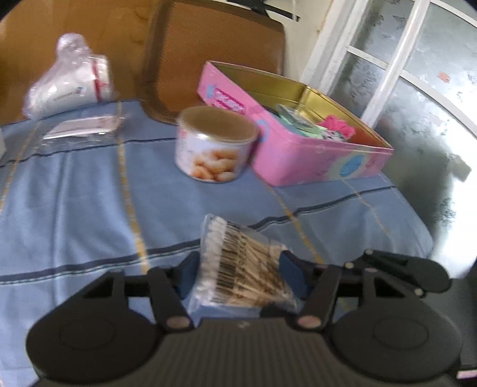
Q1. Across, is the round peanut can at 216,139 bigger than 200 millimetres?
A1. No

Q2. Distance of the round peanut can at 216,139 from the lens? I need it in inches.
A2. 7.7

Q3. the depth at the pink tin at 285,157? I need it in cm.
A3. 23.2

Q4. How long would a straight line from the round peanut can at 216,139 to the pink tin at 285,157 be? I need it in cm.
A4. 7.9

